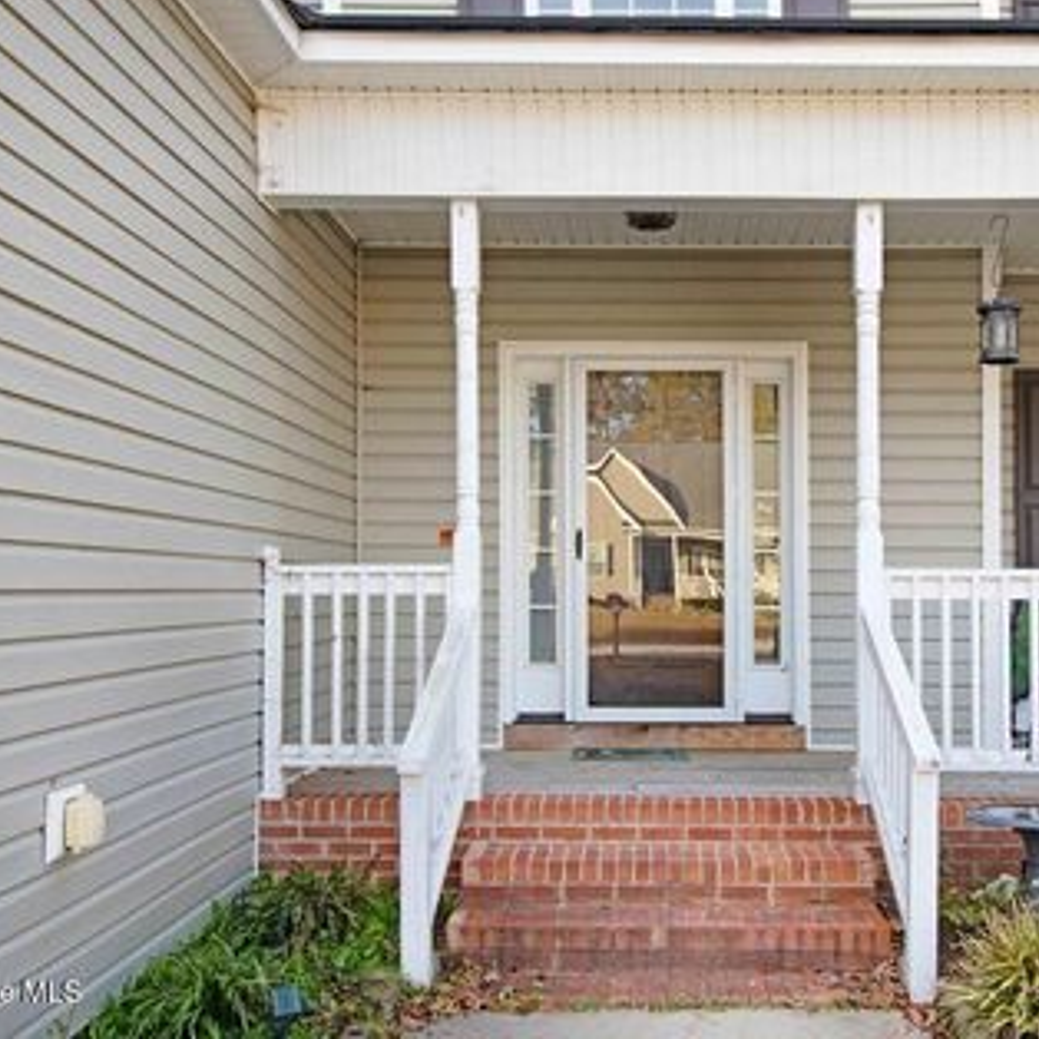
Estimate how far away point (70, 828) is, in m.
3.46
